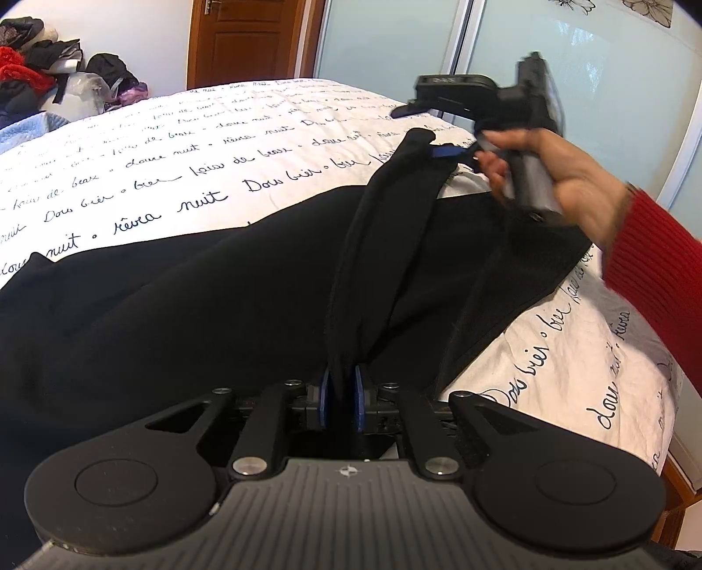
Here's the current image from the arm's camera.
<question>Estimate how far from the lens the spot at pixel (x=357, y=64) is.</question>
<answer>1120mm.</answer>
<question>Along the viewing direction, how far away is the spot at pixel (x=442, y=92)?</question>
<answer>251mm.</answer>
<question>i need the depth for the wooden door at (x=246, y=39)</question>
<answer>1840mm.</answer>
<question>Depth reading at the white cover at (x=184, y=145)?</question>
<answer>345mm.</answer>
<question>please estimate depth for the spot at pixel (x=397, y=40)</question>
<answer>928mm.</answer>
